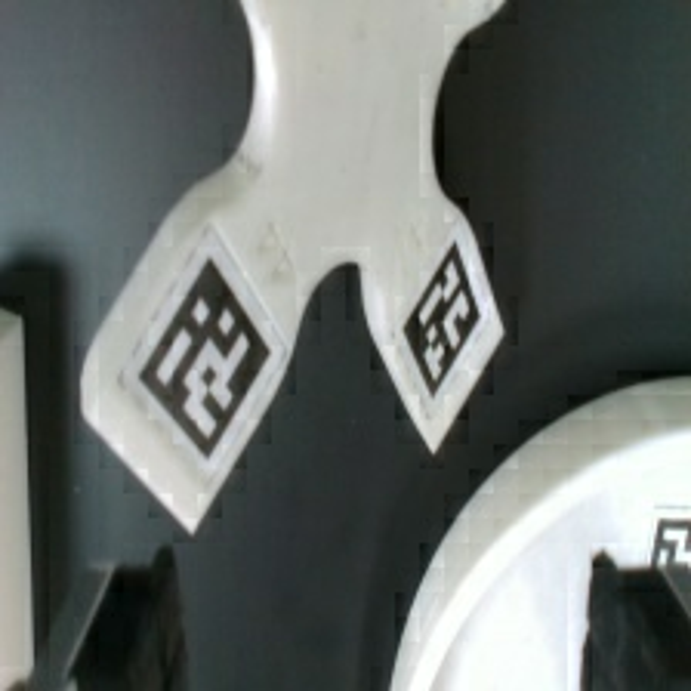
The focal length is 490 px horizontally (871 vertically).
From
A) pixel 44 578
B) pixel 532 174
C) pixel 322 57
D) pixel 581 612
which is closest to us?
pixel 322 57

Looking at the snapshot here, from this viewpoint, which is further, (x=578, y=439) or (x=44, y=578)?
(x=44, y=578)

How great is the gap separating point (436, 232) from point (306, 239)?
0.037m

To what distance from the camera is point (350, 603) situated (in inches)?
7.44

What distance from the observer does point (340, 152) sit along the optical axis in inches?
4.23

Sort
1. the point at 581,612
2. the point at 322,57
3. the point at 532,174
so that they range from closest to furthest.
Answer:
the point at 322,57 < the point at 532,174 < the point at 581,612

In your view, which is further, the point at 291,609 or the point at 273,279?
the point at 291,609

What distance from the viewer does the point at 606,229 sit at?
0.148m

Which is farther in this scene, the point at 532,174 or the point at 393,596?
the point at 393,596

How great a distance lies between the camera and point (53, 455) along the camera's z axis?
0.604 ft

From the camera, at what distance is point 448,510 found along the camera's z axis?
176 millimetres

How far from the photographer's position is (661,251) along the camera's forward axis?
0.149 metres

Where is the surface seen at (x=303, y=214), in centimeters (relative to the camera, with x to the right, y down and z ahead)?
(-1.0, -1.6, 10.7)

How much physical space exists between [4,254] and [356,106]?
0.135 m

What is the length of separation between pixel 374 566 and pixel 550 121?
4.16 inches

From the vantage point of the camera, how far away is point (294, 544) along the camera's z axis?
185 mm

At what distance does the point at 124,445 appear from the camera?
10.1 cm

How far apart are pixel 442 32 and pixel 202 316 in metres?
0.065

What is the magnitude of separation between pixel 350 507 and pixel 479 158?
8.3 cm

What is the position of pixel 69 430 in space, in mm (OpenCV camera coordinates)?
(-104, 19, 181)

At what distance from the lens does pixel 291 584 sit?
0.189 metres

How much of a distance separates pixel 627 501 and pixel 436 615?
6.8 centimetres

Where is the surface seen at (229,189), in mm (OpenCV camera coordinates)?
(-25, -18, 102)
